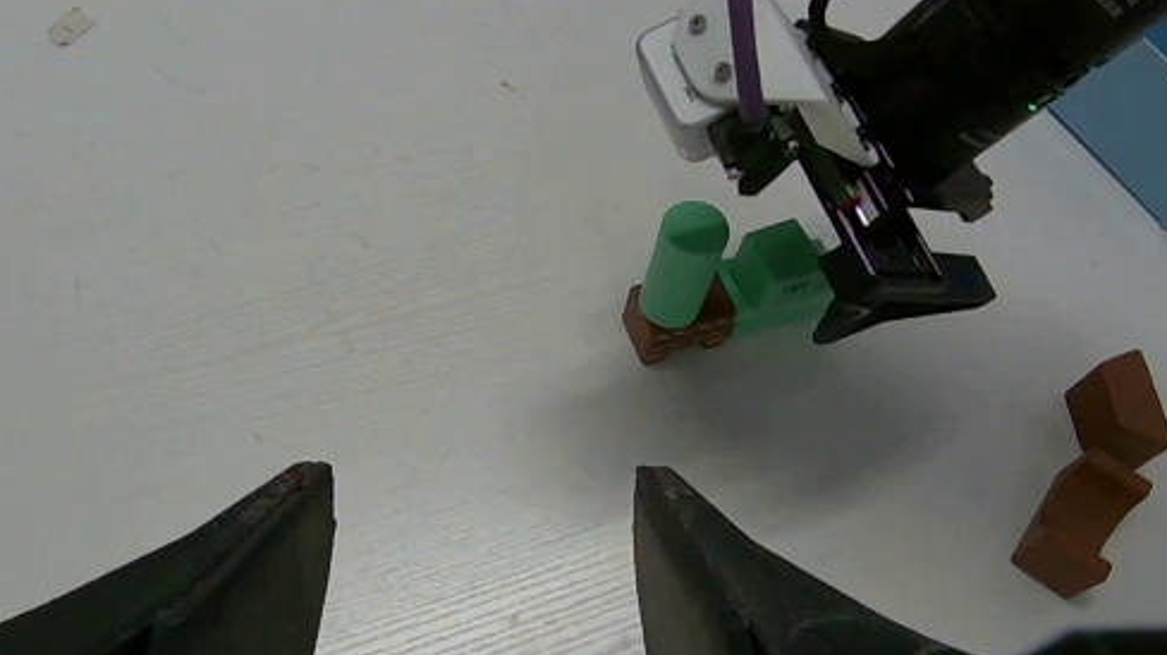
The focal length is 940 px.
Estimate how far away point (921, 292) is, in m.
0.334
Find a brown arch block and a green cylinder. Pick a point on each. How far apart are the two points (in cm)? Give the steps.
Brown arch block: at (1096, 491), depth ≈ 42.5 cm
Green cylinder: at (692, 233), depth ≈ 39.7 cm
Gap in the image plane ≈ 22.2 cm
Depth gap = 42.5 - 39.7 = 2.8 cm
Distance = sqrt(gap in the image plane^2 + depth gap^2) = sqrt(22.2^2 + 2.8^2) = 22.4 cm
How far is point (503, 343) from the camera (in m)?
0.470
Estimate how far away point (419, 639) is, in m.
0.398
